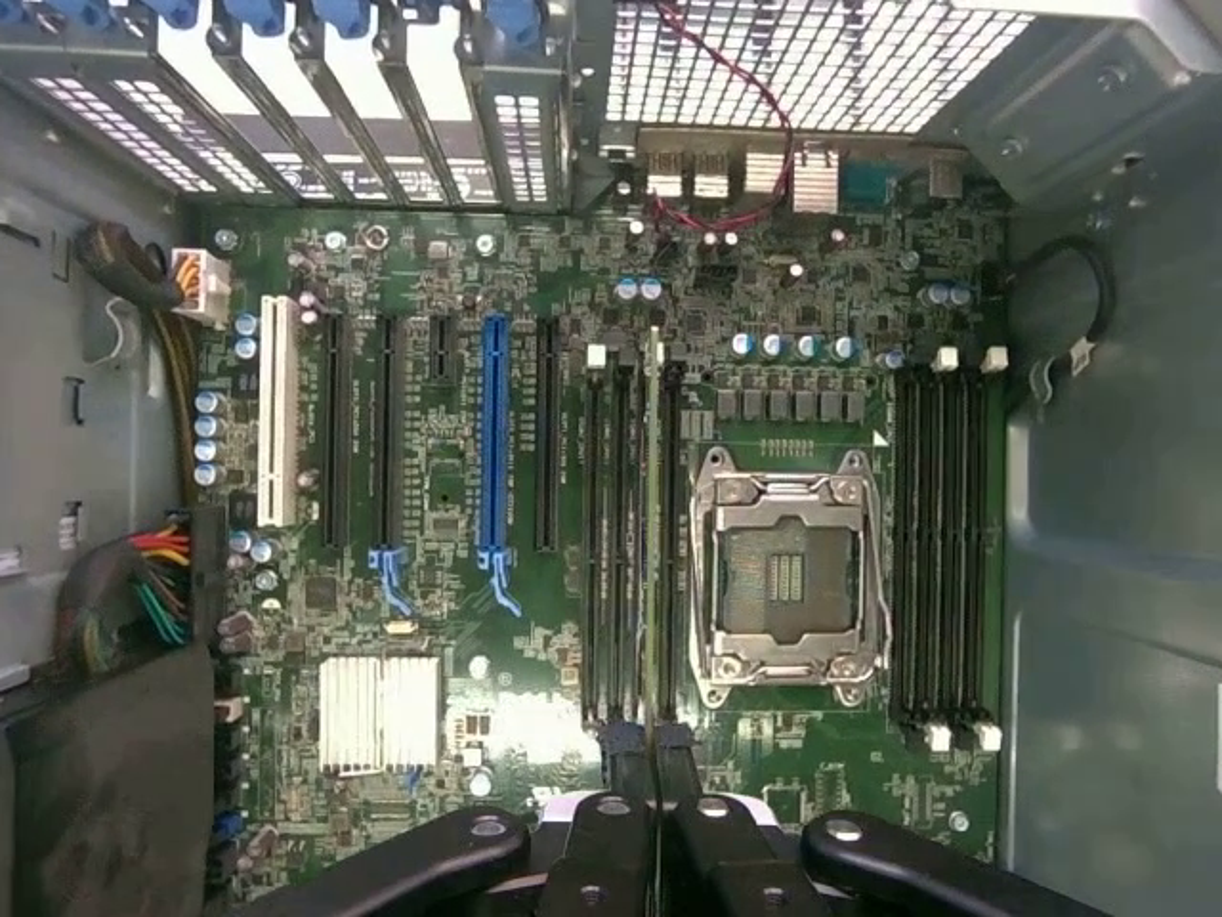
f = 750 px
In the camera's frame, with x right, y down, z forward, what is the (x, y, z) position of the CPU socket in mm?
(71, 38, 299)
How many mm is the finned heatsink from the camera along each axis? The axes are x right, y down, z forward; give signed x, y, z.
(-88, 94, 286)
